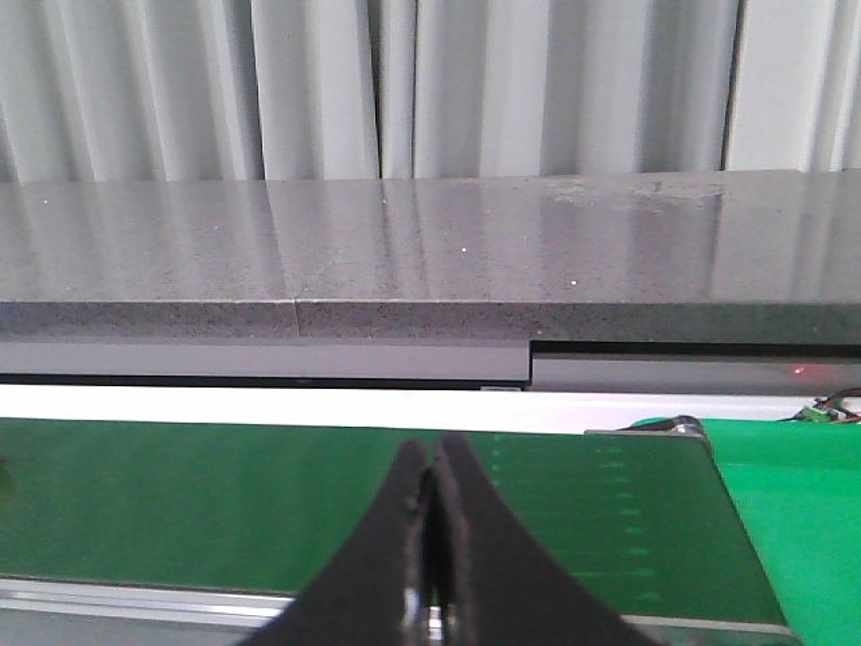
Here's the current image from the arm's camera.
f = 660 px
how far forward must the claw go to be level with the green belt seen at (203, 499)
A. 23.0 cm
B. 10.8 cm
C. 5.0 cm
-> A
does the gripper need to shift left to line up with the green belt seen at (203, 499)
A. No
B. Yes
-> B
